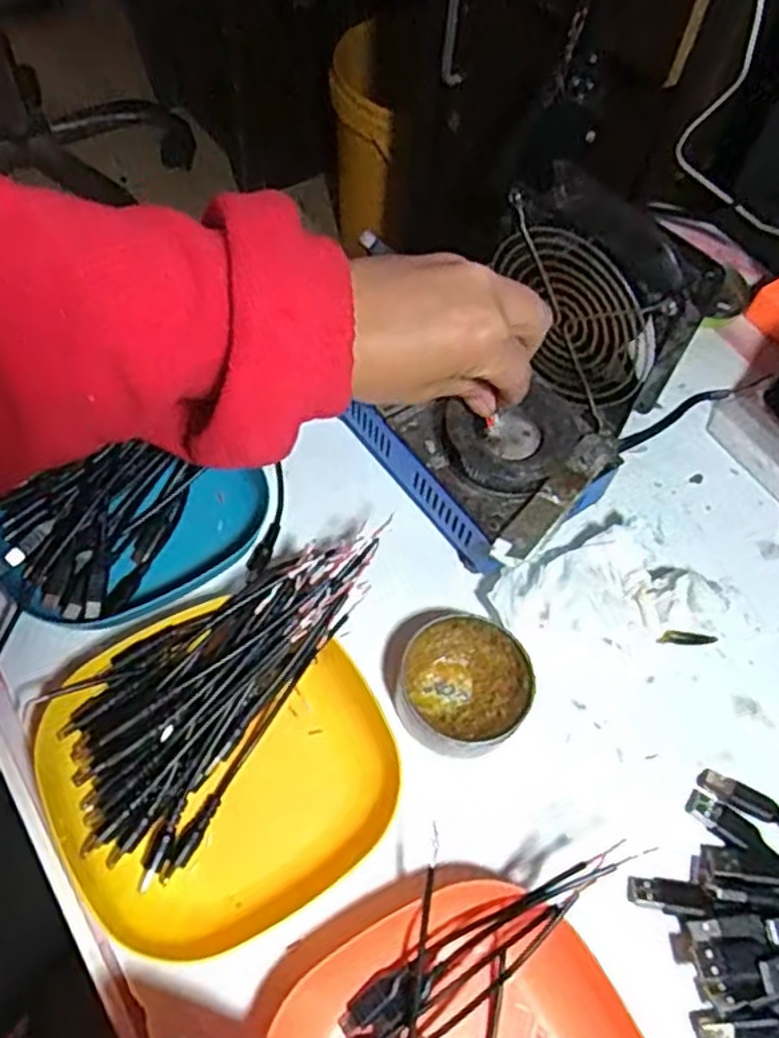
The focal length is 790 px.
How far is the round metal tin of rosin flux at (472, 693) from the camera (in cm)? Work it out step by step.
Opposite edges: (464, 613), (464, 757)
Physical size: about 7.0 cm
Size in pixels = 757 - 613 = 144 px
Distance = focal length * physical size / size in pixels = 790 * 7.0 / 144 = 38.4 cm
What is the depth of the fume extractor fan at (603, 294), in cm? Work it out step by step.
Opposite edges: (505, 215), (687, 348)
Physical size: about 13.2 cm
Size in pixels = sqrt((687 - 505)^2 + (348 - 215)^2) = 225 px
Distance = focal length * physical size / size in pixels = 790 * 13.2 / 225 = 46.3 cm
